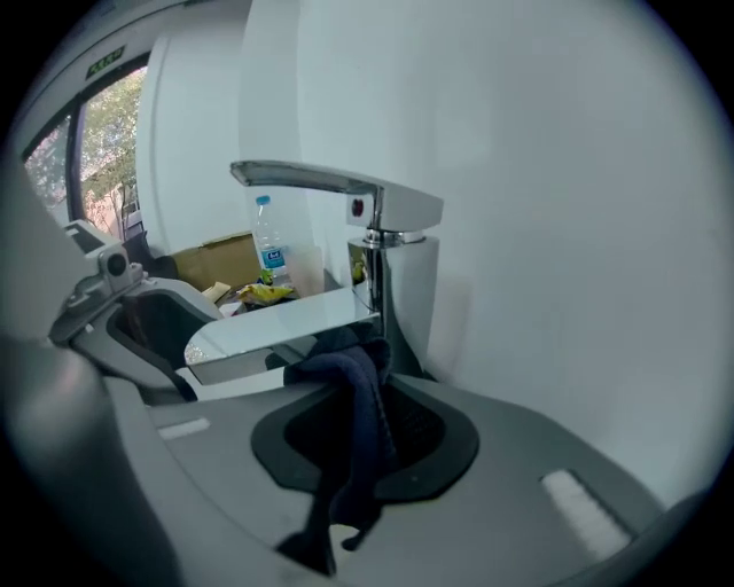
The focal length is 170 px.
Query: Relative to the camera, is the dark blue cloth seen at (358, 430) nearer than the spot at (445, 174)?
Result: yes
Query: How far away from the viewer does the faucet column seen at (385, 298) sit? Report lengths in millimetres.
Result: 87 mm
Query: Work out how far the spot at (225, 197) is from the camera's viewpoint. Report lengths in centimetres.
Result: 59.2 cm
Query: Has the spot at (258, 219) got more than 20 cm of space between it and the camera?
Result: yes
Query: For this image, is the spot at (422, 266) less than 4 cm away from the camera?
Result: no
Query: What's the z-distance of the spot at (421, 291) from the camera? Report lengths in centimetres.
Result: 9.4 cm
